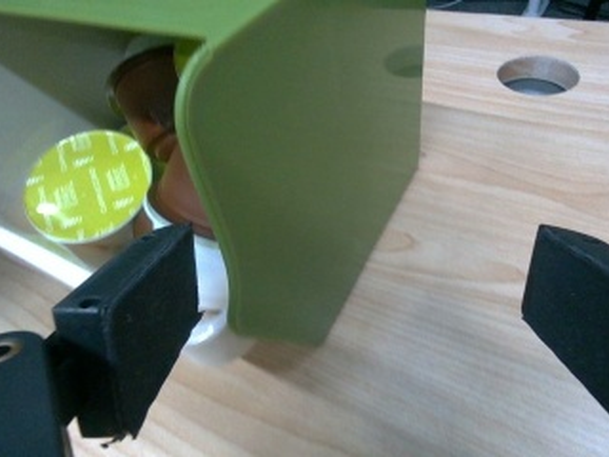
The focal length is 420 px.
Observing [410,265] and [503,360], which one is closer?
[503,360]

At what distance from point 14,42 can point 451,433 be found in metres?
0.22

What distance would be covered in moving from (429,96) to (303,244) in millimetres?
191

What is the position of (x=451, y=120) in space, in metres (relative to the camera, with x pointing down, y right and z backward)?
(-0.067, 0.091, -0.252)

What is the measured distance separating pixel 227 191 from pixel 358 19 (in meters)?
0.07

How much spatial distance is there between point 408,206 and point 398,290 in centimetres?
5.1

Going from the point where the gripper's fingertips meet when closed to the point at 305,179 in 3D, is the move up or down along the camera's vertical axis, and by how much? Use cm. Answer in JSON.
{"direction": "up", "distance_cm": 2.0}

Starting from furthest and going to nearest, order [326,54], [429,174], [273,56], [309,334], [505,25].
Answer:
1. [505,25]
2. [429,174]
3. [309,334]
4. [326,54]
5. [273,56]

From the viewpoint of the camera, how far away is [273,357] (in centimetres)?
17.2

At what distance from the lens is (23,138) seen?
17.4 centimetres

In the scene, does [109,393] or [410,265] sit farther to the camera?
[410,265]

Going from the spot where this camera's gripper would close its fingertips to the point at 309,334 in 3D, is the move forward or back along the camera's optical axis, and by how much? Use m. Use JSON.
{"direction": "forward", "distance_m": 0.042}

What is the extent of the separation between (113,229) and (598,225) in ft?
0.69

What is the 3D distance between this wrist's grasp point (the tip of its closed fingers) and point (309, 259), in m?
0.03

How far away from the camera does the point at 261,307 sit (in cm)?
11.5

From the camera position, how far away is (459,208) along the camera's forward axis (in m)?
0.21

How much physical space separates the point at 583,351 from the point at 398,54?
124 millimetres

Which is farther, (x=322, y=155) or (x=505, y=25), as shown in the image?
(x=505, y=25)

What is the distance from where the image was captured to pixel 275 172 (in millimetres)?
102

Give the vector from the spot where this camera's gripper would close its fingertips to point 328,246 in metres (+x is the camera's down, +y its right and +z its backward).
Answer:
(0.000, -0.004, -0.034)

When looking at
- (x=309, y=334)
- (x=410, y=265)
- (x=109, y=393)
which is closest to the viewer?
(x=109, y=393)

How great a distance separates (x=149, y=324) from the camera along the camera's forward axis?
0.07 meters

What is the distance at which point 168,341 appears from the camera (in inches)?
3.11

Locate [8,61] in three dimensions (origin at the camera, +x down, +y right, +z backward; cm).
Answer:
(-6.4, -11.3, -16.1)

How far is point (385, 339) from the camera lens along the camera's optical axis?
16.8cm

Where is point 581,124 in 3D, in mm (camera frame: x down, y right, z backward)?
(-60, 159, -230)

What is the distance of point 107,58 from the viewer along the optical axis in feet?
0.61
